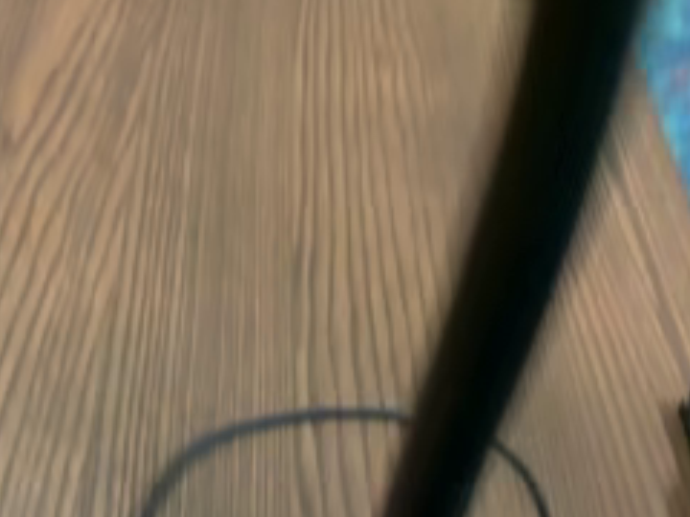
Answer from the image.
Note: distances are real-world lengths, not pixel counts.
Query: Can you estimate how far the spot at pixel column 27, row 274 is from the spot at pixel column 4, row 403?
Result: Best guess: 7.8 centimetres.
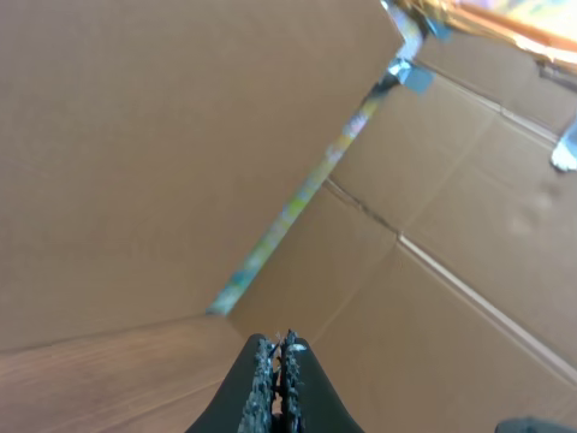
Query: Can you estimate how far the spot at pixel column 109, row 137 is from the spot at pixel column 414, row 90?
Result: Best guess: 61.2 centimetres.
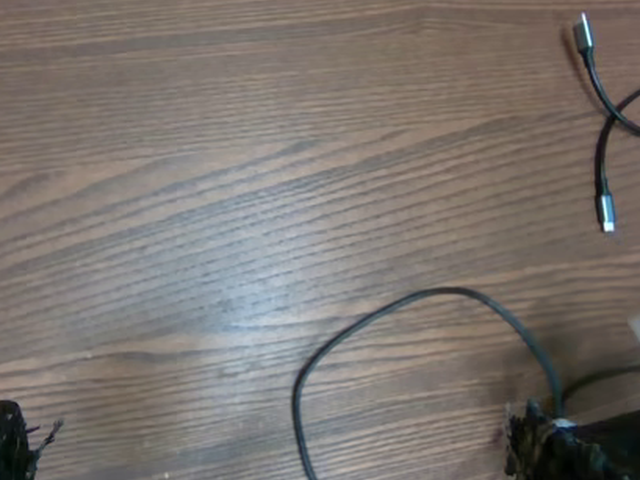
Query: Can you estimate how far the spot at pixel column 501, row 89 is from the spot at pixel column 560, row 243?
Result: Best guess: 13.0 centimetres.
